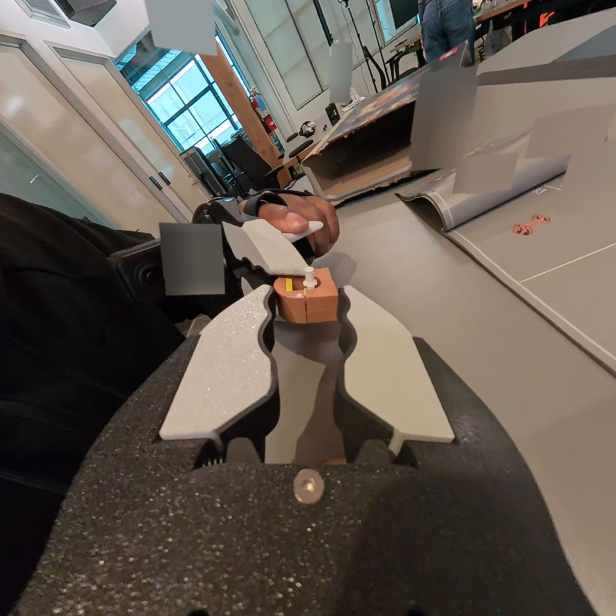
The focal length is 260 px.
Which is closer to the camera if you compare the point at (211, 133) and the point at (94, 363)? Tell me briefly.
The point at (94, 363) is the nearer one.
Work out how far the point at (94, 301) is from the camera's viewpoint. Use cm. Roughly is fine. Tell me briefly.
Approximately 27 cm.
What's the depth of the point at (384, 17) in this frame? Use cm. Roughly is fine. Tell me briefly.
I'd say 431 cm.
Is it more than 30 cm from the camera to the point at (340, 301)?
No.
The point at (340, 301) is how far from the point at (211, 133)? Use cm. Roughly is fine. Tell me briefly.
That's roughly 583 cm.
From the camera's point of view, how much farther is the point at (400, 98) than the point at (565, 483)? Use cm. Roughly is fine. Tell me briefly.
Just about 32 cm.
How much distance lies between the point at (400, 98) and the point at (565, 483), point to point? Use cm. Roughly is fine. Tell me briefly.
Just about 52 cm.
